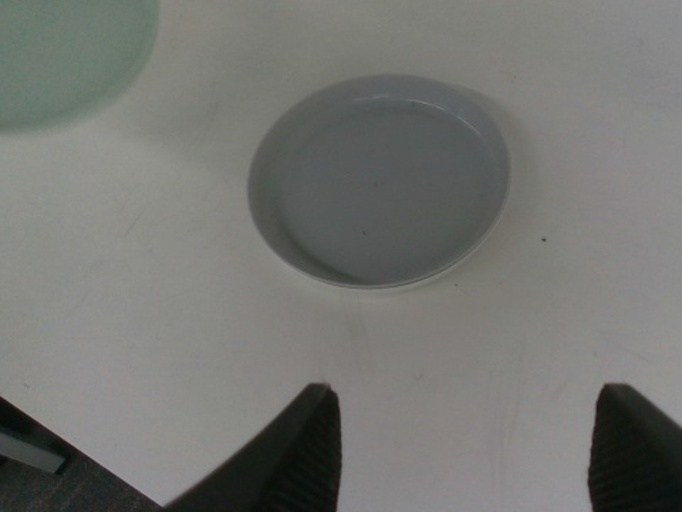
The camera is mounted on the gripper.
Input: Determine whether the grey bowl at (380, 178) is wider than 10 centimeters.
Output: yes
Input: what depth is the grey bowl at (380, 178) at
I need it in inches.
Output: 18.4
